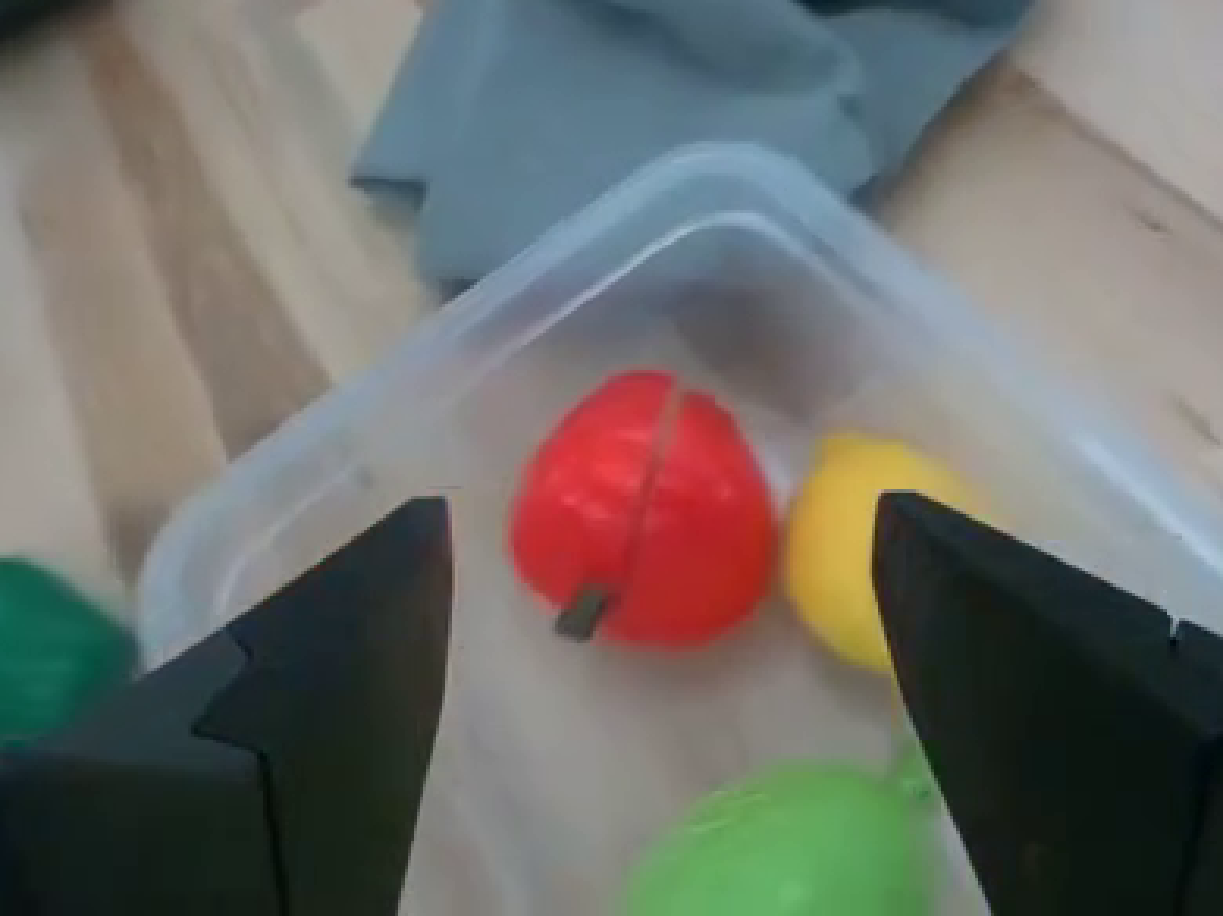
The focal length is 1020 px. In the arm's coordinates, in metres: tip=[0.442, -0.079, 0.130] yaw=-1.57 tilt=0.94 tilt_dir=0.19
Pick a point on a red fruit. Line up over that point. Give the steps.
Red fruit: pixel (644, 503)
Where the gripper would land: (778, 770)
Gap right in the image ≈ -0.018 m
Gap up in the image ≈ 0.043 m
Image right, in the arm's axes = (cos(yaw), sin(yaw)) = (cos(-1.57), sin(-1.57)) = (0.001, -1.000)
Image up, in the arm's axes = (-sin(yaw), cos(yaw)) = (1.000, 0.001)
Move = gap right × image right + gap up × image up = -0.018 × (0.001, -1.000) + 0.043 × (1.000, 0.001) = (0.043, 0.018) m
Goal = tip + move = (0.442, -0.079) + (0.043, 0.018) = (0.485, -0.061) m
Length of the move = √(0.043² + 0.018²) = 0.047 m
Lined up to begin with (within 0.02 m)? 0.047 ≥ 0.02, so no
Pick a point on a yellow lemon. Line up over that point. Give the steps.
Yellow lemon: pixel (867, 465)
Where the gripper would land: (778, 770)
Gap right in the image ≈ 0.027 m
Gap up in the image ≈ 0.054 m
Image right, in the arm's axes = (cos(yaw), sin(yaw)) = (cos(-1.57), sin(-1.57)) = (0.001, -1.000)
Image up, in the arm's axes = (-sin(yaw), cos(yaw)) = (1.000, 0.001)
Move = gap right × image right + gap up × image up = 0.027 × (0.001, -1.000) + 0.054 × (1.000, 0.001) = (0.054, -0.027) m
Goal = tip + move = (0.442, -0.079) + (0.054, -0.027) = (0.496, -0.106) m
Length of the move = √(0.054² + (-0.027)²) = 0.060 m
Lined up to begin with (within 0.02 m)? 0.060 ≥ 0.02, so no
